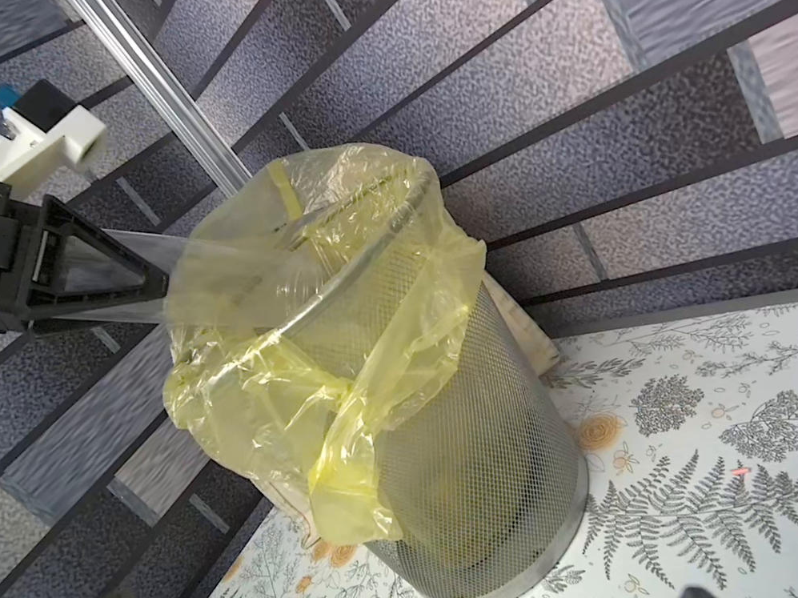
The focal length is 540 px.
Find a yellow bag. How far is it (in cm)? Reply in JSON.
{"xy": [288, 398], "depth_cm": 29.6}
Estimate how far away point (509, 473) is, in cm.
37.5
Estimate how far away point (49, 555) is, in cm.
61.6
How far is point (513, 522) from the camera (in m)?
0.381
